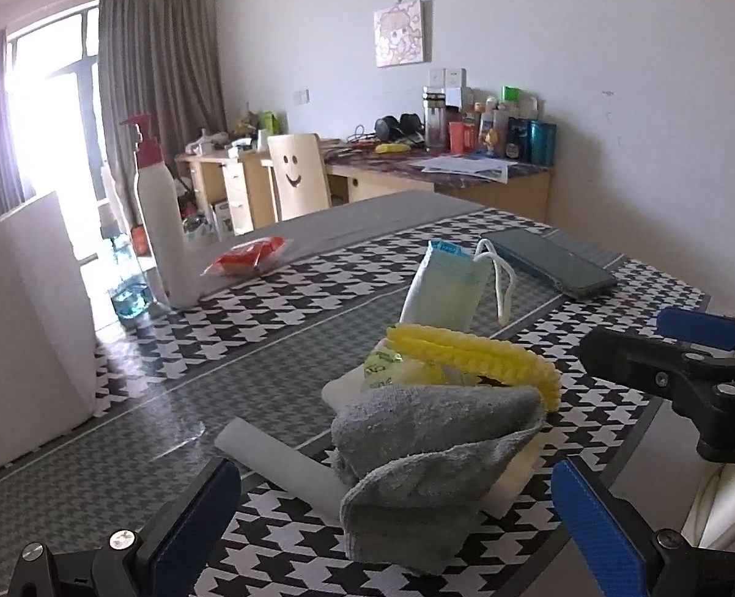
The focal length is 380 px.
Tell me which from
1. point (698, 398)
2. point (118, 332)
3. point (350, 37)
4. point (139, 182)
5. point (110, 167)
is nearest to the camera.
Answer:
point (698, 398)

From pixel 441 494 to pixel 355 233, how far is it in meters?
0.412

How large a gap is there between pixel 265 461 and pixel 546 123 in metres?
1.211

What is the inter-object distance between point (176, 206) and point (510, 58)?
3.995 ft

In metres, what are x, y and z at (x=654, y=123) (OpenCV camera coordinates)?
(0.785, -0.538, 0.750)

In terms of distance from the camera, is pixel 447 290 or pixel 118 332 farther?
pixel 118 332

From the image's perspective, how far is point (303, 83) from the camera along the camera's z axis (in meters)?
2.029

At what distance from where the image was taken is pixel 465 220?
20.77 inches

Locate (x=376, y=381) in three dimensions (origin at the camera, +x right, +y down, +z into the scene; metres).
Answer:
(0.004, 0.038, 0.172)

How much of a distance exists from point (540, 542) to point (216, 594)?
0.150 metres

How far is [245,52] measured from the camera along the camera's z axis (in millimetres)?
2488

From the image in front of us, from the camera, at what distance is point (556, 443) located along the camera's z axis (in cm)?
18.0

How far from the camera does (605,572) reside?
0.187 feet

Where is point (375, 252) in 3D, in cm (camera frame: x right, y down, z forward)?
(0.8, -5.3, 43.2)

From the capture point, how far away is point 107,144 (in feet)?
8.681

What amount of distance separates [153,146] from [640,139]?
114.7 centimetres

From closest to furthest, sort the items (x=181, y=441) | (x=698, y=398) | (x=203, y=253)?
(x=698, y=398) < (x=181, y=441) < (x=203, y=253)

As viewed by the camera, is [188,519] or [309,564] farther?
[309,564]

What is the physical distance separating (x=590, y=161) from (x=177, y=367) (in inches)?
46.76

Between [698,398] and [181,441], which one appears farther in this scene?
[181,441]

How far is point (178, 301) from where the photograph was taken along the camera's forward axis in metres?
0.342

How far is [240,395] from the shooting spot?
0.774 ft

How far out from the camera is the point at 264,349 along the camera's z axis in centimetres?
27.9
